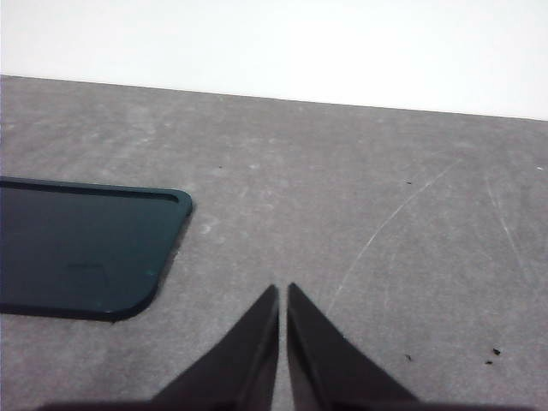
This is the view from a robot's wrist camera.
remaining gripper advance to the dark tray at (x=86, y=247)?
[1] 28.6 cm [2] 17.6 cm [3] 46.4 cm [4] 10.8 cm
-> 2
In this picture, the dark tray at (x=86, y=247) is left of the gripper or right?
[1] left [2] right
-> 1
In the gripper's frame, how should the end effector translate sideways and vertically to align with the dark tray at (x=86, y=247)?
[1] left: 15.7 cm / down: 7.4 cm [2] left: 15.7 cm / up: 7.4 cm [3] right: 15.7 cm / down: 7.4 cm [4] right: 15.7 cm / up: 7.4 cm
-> 1
